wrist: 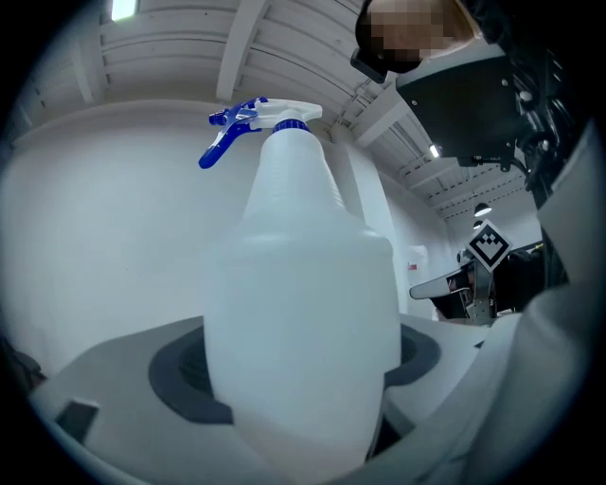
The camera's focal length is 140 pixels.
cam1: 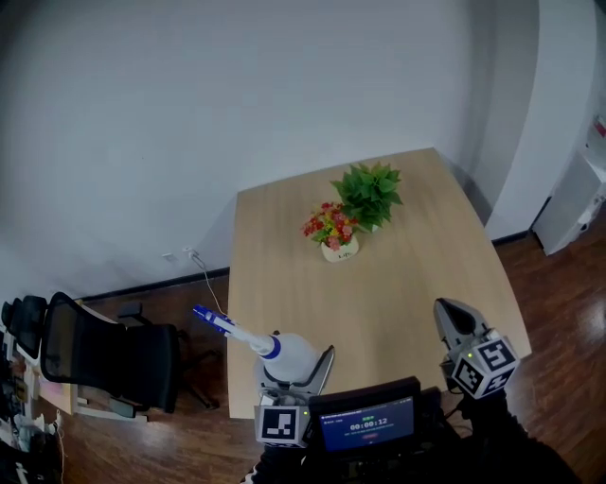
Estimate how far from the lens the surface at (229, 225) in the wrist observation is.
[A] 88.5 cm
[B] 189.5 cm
A
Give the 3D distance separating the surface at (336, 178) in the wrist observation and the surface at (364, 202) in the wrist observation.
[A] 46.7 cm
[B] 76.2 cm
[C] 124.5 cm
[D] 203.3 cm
A
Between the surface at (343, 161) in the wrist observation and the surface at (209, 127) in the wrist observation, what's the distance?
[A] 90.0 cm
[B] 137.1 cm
B
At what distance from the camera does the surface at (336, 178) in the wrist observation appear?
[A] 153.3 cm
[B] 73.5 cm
A
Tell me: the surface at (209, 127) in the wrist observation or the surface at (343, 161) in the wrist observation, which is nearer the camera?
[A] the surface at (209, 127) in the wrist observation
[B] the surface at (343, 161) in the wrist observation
A
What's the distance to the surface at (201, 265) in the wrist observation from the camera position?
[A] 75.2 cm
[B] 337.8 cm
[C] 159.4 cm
A
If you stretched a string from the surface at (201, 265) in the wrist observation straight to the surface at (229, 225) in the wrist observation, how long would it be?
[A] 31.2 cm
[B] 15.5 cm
A
